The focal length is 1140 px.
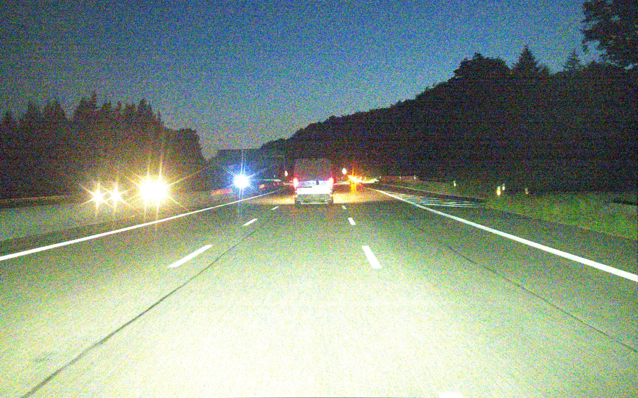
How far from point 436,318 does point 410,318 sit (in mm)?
297

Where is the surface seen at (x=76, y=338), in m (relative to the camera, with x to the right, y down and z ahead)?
(-2.35, 1.40, 11.13)

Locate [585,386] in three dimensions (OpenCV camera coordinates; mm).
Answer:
(2056, 1456, 8710)

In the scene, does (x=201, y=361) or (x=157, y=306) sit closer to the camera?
(x=201, y=361)

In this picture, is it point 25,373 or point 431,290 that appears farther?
point 431,290

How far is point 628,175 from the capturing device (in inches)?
2777

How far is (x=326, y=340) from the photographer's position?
1117 cm

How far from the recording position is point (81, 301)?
14395mm

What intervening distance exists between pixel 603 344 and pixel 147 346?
4.33m

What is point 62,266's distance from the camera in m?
20.2

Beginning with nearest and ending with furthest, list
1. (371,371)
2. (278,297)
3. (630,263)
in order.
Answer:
1. (371,371)
2. (278,297)
3. (630,263)

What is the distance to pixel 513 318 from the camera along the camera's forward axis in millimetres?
12918

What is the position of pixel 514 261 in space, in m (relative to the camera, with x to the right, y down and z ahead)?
(3.71, 1.25, 21.39)

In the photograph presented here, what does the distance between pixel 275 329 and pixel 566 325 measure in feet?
10.5

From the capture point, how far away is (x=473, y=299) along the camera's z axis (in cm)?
1487

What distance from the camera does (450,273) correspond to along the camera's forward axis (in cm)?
1892

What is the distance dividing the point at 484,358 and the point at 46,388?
381cm

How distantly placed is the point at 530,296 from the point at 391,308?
2.51 metres

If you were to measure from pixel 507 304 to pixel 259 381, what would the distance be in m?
6.28

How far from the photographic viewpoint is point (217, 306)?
13990 millimetres

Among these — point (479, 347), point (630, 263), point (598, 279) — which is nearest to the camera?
point (479, 347)

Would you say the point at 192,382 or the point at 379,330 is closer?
the point at 192,382

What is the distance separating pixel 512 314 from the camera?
1341cm
